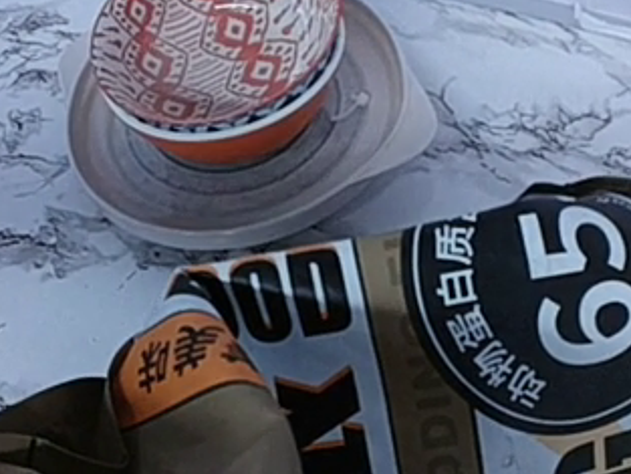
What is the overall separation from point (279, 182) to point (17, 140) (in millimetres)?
174

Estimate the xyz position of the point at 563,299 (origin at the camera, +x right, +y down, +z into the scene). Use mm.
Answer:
(51, 12, 137)

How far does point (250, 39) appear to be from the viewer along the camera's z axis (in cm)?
35.3

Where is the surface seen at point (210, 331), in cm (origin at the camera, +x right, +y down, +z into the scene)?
(-1.8, 1.7, 12.1)

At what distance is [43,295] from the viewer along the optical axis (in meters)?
0.339

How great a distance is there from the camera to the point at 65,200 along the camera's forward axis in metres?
0.367

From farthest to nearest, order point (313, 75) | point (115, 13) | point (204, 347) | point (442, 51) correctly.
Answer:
1. point (442, 51)
2. point (115, 13)
3. point (313, 75)
4. point (204, 347)

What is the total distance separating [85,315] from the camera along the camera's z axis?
13.02 inches

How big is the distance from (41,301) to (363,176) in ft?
0.572

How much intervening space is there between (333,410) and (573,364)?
51mm

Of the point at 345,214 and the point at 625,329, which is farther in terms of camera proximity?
the point at 345,214

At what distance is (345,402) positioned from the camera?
5.32 inches

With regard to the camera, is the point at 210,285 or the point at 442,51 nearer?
the point at 210,285

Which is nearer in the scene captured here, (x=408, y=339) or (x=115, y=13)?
(x=408, y=339)

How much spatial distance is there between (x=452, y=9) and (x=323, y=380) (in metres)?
0.332

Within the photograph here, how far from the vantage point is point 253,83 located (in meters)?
0.344

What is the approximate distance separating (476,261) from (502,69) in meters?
0.272

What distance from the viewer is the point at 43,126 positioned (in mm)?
398

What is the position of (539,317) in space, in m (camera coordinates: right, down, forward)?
(0.046, 0.016, 0.137)

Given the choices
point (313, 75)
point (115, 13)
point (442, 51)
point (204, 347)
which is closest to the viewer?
point (204, 347)

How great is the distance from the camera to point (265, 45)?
0.350 metres

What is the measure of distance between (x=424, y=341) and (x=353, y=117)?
23.8cm

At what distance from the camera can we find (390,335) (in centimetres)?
13.7
